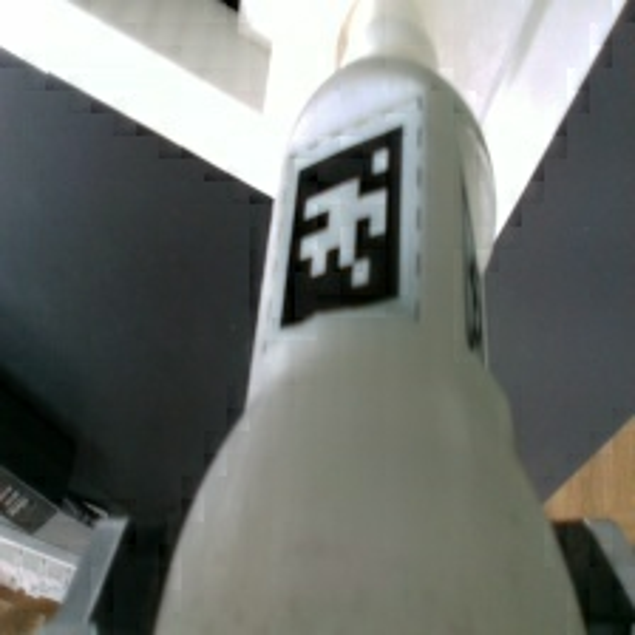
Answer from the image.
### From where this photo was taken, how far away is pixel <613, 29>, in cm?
I'd estimate 17cm.

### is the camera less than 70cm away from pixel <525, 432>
yep

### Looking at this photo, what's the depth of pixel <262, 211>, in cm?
I'd estimate 22cm.

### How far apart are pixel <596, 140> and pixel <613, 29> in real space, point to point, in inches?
That's roughly 1in.

